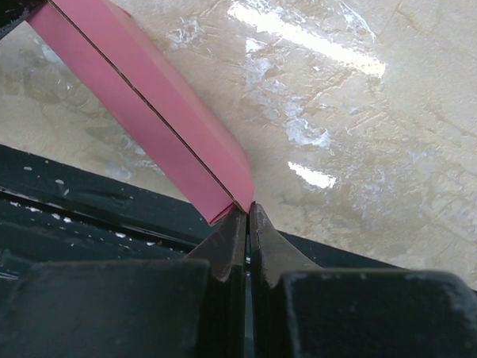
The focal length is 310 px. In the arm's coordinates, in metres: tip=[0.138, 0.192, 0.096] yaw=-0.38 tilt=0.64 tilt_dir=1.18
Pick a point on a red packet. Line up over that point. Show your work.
Red packet: at (96, 38)
Where the gripper would land: (248, 169)
Error right in the picture ≈ -0.060 m
Error up in the picture ≈ 0.074 m
Picture right, in the arm's axes = (cos(yaw), sin(yaw)) = (cos(-0.38), sin(-0.38)) = (0.929, -0.371)
Picture up, in the arm's axes = (-sin(yaw), cos(yaw)) = (0.371, 0.929)
Move = error right × picture right + error up × picture up = -0.060 × (0.929, -0.371) + 0.074 × (0.371, 0.929) = (-0.028, 0.091) m
New position = tip + move = (0.138, 0.192) + (-0.028, 0.091) = (0.110, 0.283) m
Length of the move = √((-0.028)² + 0.091²) = 0.095 m
Lined up before the move (within 0.02 m)? 0.095 ≥ 0.02, so no
